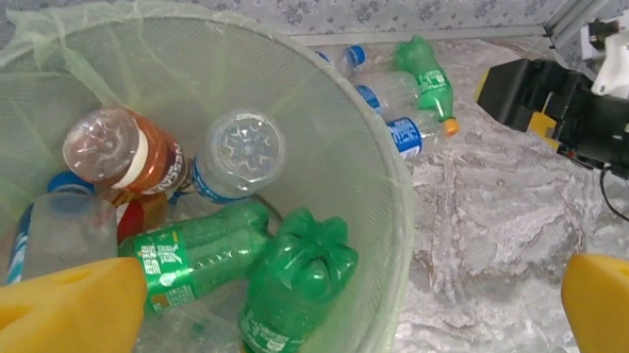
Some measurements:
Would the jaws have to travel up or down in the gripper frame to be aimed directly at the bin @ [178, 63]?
In the gripper's frame, the vertical direction toward the bin @ [178, 63] is down.
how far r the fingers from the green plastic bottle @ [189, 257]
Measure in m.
About 0.243 m from the green plastic bottle @ [189, 257].
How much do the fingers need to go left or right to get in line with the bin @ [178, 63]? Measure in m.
Looks like 0.127 m to the left.
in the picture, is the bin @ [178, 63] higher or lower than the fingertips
The bin @ [178, 63] is higher in the picture.
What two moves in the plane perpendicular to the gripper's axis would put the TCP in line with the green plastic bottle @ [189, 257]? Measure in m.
Aligning the claw with the green plastic bottle @ [189, 257] in the gripper's own frame takes 0.115 m to the left and 0.145 m down.
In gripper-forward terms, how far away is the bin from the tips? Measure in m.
Around 0.224 m forward.
